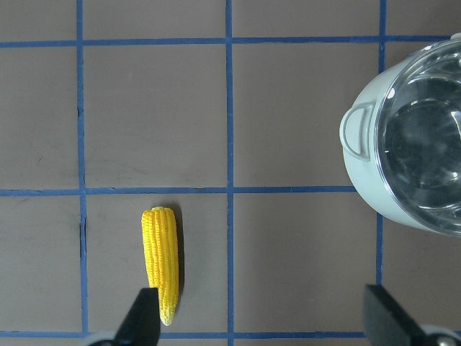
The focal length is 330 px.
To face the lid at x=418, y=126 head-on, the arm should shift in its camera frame up.
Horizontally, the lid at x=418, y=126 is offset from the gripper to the right.
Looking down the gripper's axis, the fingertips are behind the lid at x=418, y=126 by 35 centimeters.
